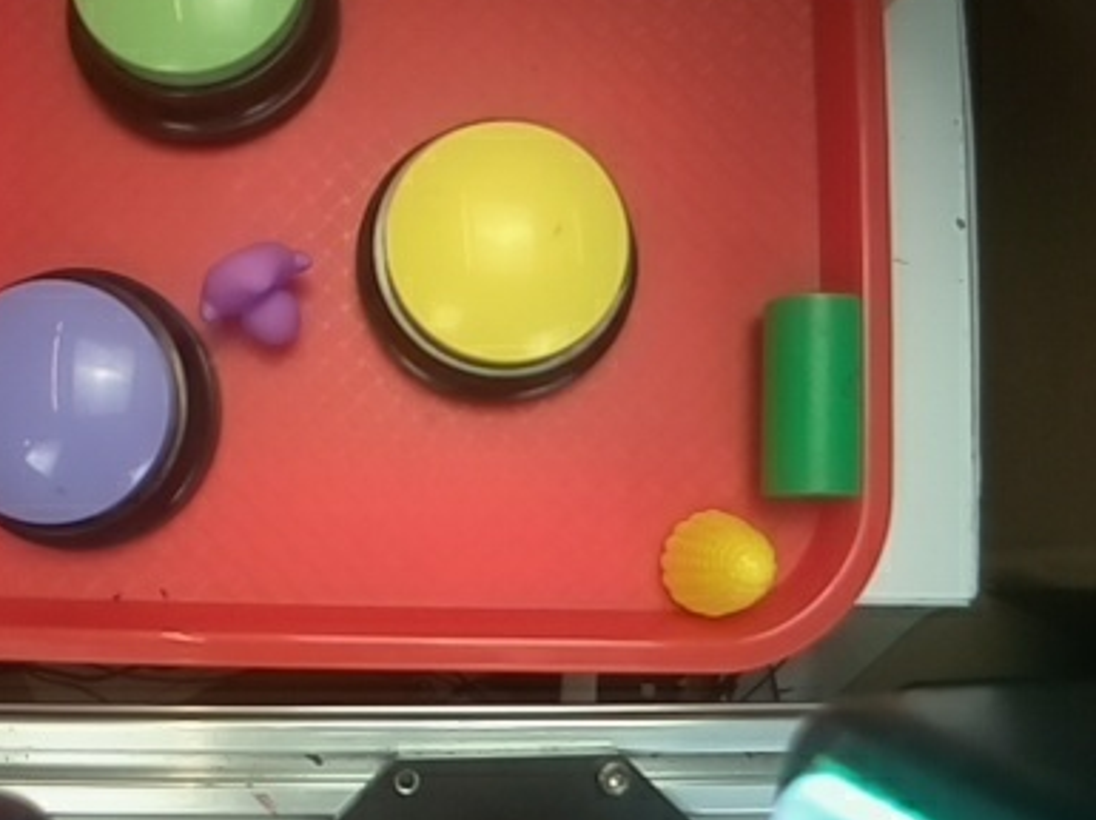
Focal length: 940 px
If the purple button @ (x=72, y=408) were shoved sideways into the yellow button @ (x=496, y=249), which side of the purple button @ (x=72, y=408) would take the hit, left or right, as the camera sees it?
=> right
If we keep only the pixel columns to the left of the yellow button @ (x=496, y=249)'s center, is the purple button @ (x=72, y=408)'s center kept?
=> yes
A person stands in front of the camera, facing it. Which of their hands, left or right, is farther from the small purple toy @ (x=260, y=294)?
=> left
